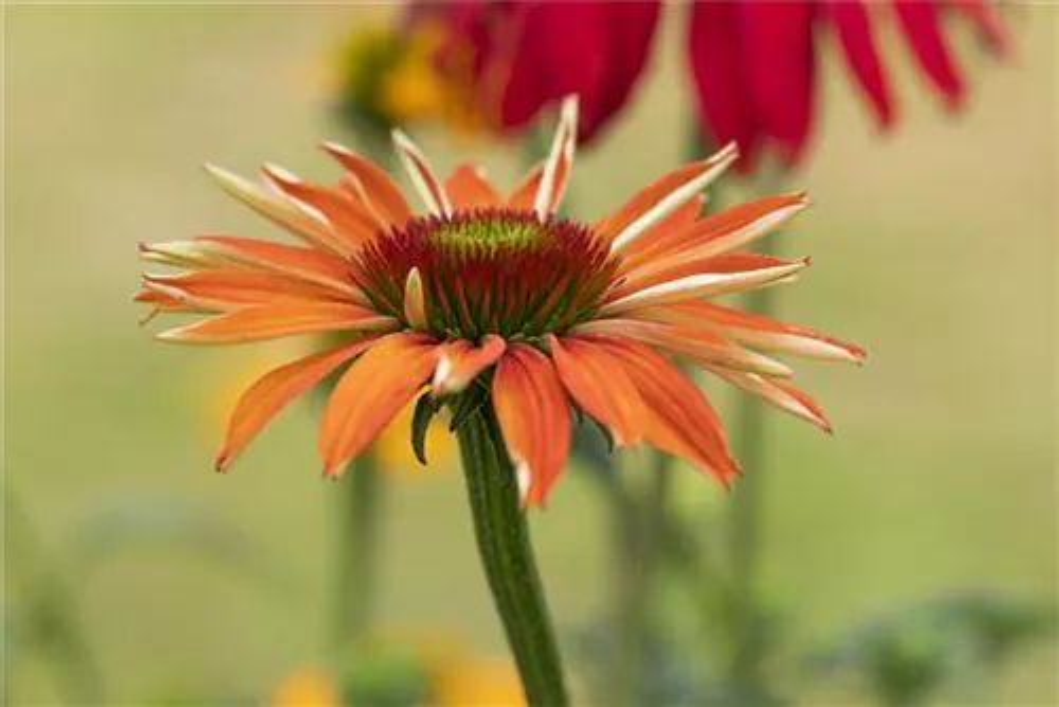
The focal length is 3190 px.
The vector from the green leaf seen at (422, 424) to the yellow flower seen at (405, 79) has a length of 0.338 meters.
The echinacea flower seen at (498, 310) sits 0.390 meters from the camera.
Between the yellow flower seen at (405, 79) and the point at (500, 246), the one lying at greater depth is the yellow flower seen at (405, 79).
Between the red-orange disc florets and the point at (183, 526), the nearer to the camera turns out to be the red-orange disc florets.
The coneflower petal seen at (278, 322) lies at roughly 0.380 meters from the camera.
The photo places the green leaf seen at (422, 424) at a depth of 0.381 meters.
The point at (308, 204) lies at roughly 0.411 meters from the camera.
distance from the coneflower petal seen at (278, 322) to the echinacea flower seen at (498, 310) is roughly 0.028 meters
